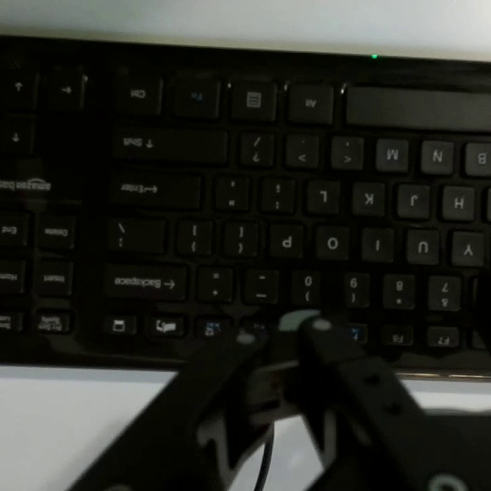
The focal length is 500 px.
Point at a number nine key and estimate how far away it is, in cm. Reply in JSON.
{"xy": [356, 291], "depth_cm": 20.6}
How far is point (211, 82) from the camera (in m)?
0.207
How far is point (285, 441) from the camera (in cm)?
22.7
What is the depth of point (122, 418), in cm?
22.3
